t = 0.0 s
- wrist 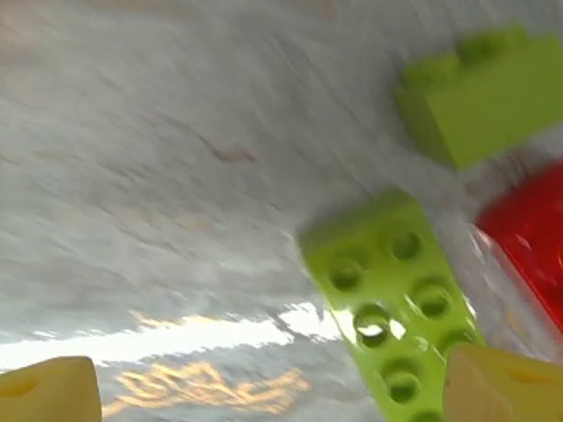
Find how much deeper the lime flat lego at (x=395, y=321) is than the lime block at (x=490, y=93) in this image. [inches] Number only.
0.9
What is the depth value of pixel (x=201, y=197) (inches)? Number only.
6.5
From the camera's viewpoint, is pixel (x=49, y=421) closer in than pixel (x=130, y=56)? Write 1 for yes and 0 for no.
1
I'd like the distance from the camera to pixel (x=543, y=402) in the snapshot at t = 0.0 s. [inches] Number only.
2.9
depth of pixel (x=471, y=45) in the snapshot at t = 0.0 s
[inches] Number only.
5.7
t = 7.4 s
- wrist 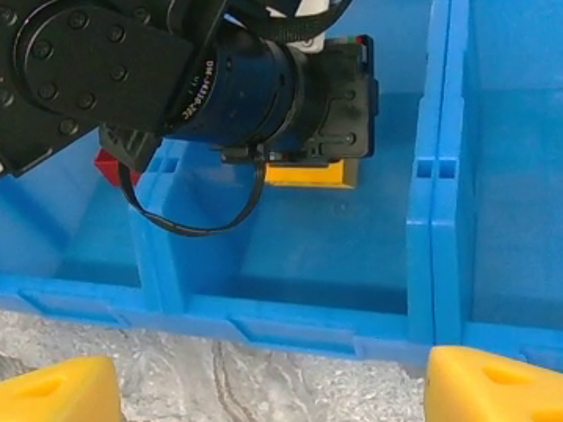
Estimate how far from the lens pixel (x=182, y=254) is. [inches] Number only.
13.9
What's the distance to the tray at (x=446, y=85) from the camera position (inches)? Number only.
12.8
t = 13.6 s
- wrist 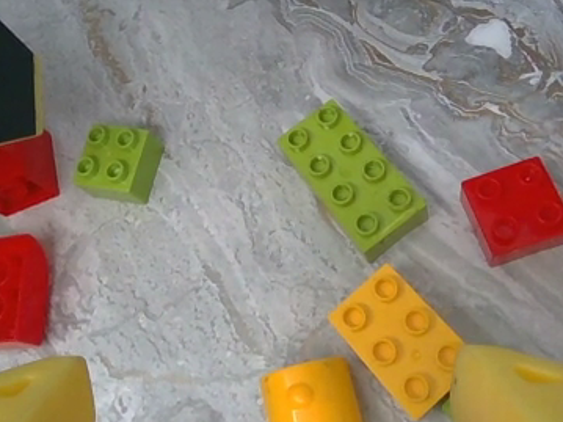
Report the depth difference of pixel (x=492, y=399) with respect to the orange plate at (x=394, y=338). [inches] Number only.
-5.8
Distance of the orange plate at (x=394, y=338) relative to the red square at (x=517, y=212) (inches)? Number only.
2.6
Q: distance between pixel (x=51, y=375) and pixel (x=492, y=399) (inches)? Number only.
2.3
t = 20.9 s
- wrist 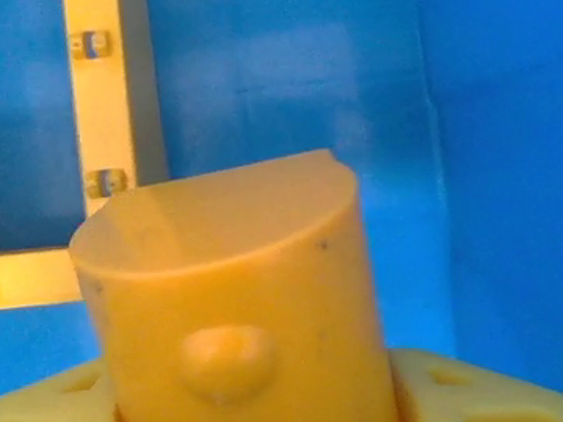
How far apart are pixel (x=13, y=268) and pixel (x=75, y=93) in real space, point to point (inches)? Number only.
1.3
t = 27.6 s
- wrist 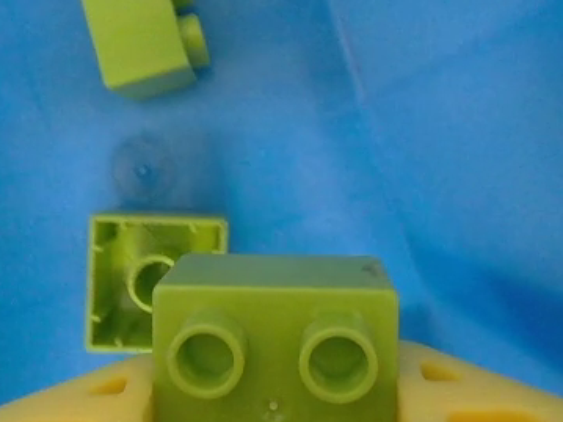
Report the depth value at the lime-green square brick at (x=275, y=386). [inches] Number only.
3.2
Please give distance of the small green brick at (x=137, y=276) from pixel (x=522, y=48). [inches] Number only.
4.0
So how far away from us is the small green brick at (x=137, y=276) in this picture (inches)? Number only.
5.7
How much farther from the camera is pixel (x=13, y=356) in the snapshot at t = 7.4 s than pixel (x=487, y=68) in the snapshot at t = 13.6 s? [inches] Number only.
6.7
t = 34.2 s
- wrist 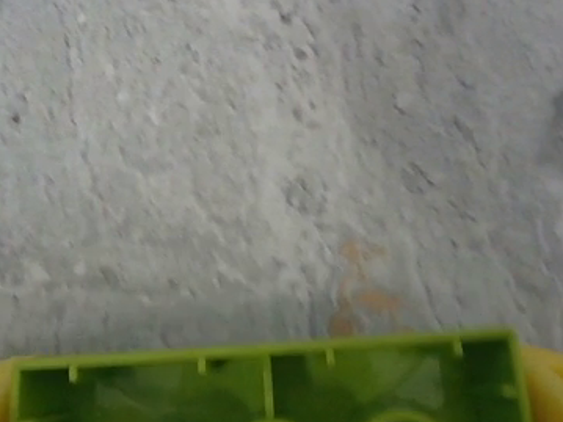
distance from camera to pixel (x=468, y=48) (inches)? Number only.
4.5
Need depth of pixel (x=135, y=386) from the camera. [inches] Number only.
3.7
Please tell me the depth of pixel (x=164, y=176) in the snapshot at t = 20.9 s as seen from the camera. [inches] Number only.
5.2
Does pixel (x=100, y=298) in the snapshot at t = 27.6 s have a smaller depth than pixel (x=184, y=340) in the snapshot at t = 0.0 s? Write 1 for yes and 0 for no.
1
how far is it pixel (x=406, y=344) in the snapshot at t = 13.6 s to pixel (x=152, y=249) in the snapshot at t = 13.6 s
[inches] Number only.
4.9
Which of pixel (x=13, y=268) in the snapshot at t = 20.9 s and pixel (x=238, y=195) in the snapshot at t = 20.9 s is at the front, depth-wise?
pixel (x=238, y=195) in the snapshot at t = 20.9 s
